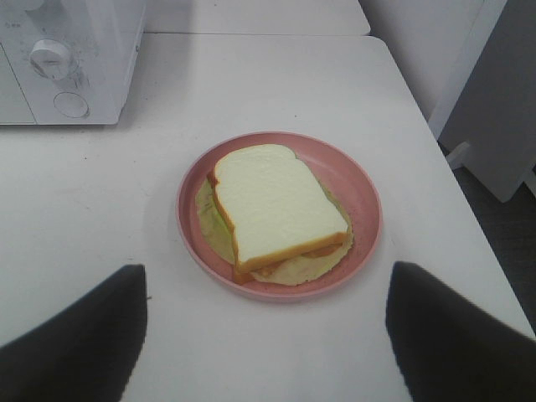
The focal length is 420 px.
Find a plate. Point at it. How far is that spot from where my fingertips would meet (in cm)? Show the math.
Where the fingertips would meet: at (268, 293), depth ≈ 12.0 cm
Plate: at (336, 169), depth ≈ 47.4 cm
Forward = object depth - fingertip depth = 47.4 - 12.0 = 35.4 cm
Right of the fingertips ≈ 7.7 cm
Down from the fingertips ≈ -4.8 cm
Distance = √(forward² + right² + down²) = √(35.4² + 7.7² + (-4.8)²) = 36.5 cm
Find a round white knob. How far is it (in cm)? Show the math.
Location: (53, 62)
Edges: (45, 76), (61, 43)
Size in the image = √((61 - 45)² + (76 - 43)²) = 37 px
Real size ≈ 3.8 cm
Distance from the camera = focal length × real size / size in the image = 420 × 3.8 / 37 = 43.1 cm
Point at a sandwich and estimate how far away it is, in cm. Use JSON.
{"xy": [270, 219], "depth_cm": 38.1}
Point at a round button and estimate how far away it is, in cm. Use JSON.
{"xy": [69, 104], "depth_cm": 48.0}
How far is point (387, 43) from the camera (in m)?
0.742
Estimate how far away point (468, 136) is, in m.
1.314
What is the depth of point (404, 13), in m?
0.680
